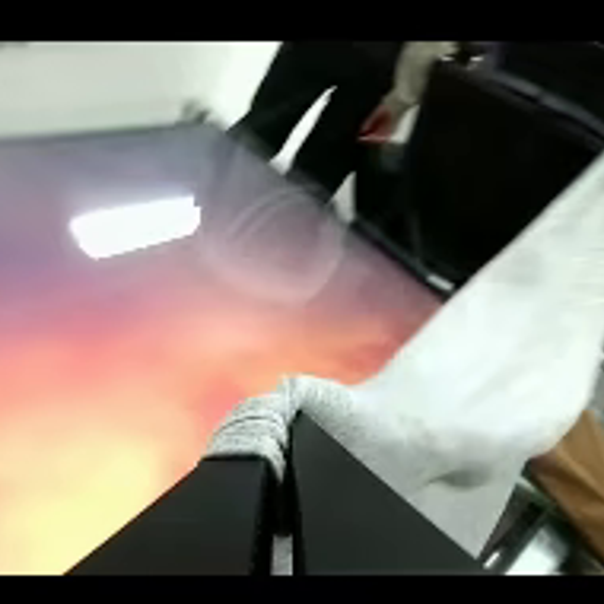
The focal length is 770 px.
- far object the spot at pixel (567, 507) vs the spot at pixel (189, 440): The spot at pixel (567, 507)
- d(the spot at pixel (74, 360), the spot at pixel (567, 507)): 63.2 cm
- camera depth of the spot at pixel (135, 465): 75.5 cm
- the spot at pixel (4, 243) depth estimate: 94.6 cm
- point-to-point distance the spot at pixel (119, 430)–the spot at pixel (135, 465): 4.6 cm
